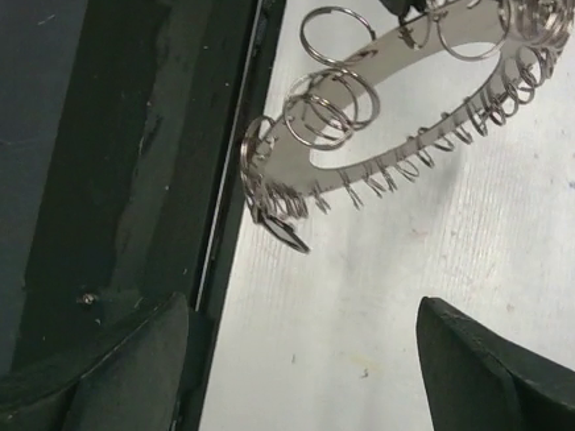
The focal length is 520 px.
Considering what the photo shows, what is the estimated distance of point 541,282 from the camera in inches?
13.19

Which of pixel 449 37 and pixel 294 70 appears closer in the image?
pixel 449 37

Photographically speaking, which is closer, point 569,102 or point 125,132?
point 569,102

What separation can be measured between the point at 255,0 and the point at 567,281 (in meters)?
0.303

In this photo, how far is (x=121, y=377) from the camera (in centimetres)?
9.9

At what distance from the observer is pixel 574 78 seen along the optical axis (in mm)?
352

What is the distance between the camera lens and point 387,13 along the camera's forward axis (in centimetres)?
38.3

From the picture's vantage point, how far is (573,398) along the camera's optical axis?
0.236ft

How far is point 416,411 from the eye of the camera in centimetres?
33.6

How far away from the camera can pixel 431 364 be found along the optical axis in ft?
0.422

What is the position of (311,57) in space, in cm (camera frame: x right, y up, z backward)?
(1.8, 11.5, -38.4)

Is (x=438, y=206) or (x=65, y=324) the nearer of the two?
(x=438, y=206)

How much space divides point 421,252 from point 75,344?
259mm

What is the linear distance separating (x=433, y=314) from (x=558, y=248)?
25.4 cm

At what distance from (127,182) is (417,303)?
0.230 meters

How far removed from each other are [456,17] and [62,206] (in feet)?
1.121

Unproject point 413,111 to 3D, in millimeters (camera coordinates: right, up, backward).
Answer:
(90, 73, -369)

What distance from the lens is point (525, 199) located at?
345mm

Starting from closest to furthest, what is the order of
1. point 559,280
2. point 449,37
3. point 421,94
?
point 449,37, point 559,280, point 421,94

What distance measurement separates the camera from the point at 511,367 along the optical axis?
89 mm

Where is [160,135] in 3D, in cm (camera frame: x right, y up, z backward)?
(-9.5, 6.0, -39.8)

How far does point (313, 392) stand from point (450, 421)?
0.823ft

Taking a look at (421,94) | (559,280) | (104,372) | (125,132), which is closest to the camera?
(104,372)
